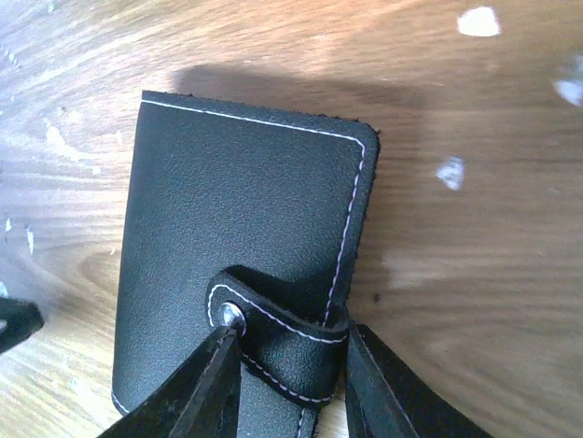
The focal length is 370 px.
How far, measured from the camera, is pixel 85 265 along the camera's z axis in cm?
16.2

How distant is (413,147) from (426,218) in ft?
0.055

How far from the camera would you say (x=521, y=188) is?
0.074m

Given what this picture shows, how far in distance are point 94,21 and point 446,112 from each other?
137 mm

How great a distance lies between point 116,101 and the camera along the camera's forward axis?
0.455 feet

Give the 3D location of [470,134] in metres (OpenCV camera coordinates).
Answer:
(0.038, -0.018, 0.078)

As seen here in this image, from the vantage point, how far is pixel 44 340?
0.190 metres

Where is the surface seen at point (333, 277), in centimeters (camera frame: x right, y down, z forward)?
(0.9, 1.3, 8.0)

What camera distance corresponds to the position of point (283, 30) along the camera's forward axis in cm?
9.9

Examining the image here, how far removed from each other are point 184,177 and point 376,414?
0.242 ft

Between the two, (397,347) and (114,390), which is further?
(114,390)

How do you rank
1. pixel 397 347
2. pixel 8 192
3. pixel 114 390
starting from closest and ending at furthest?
pixel 397 347 → pixel 114 390 → pixel 8 192

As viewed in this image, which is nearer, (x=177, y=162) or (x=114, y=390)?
(x=177, y=162)

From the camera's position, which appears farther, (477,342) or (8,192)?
(8,192)

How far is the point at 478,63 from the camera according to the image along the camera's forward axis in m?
0.076

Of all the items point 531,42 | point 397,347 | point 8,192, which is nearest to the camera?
point 531,42

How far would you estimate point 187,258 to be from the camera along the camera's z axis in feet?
0.336

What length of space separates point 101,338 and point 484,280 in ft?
0.512

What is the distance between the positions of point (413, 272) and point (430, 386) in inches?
1.11

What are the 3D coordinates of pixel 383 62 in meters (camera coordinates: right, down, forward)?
(0.022, -0.037, 0.086)

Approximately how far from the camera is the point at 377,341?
0.263 feet

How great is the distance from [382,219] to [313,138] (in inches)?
1.06

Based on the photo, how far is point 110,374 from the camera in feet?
0.526
